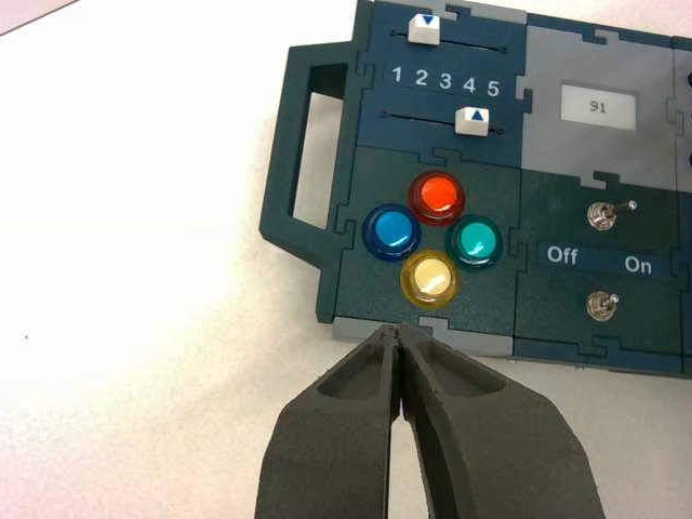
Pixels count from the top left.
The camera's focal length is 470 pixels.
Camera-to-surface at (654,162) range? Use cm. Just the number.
28.0
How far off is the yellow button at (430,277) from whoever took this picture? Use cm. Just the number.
25.0
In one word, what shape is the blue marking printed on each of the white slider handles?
Triangle
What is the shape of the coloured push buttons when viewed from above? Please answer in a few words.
Round, like circles
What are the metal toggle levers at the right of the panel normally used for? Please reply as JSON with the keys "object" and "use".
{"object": "toggle switch", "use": "turning something on or off"}
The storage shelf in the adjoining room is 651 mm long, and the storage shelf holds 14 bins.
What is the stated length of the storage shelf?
The storage shelf is 651 mm long.
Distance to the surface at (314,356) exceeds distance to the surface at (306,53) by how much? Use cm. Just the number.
4.9
